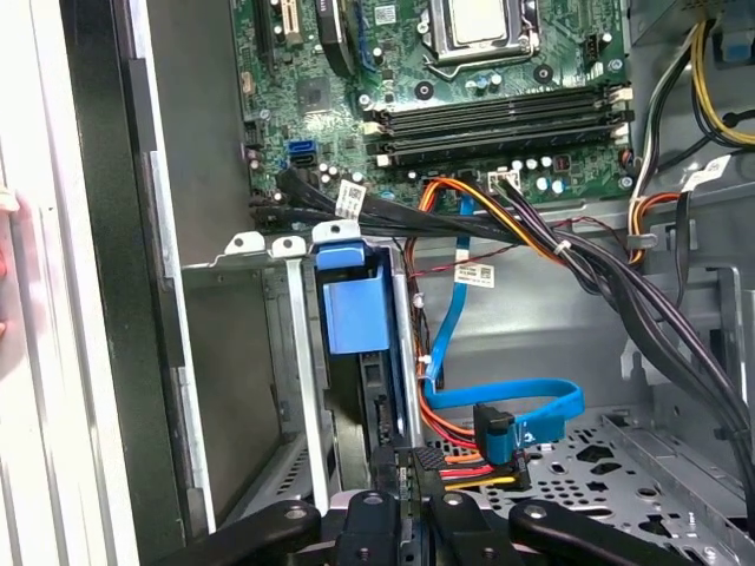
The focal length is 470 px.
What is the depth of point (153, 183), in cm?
16.2
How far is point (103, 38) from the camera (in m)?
0.155
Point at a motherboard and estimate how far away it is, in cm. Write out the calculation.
Position in the image: (383, 94)
Edge pixels: (242, 101), (630, 101)
Size in the image = 630 - 242 = 388 px
Actual size ~ 24.3 cm
Distance from the camera = focal length * actual size / size in the image = 470 * 24.3 / 388 = 29.4 cm
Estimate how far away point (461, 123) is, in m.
0.290
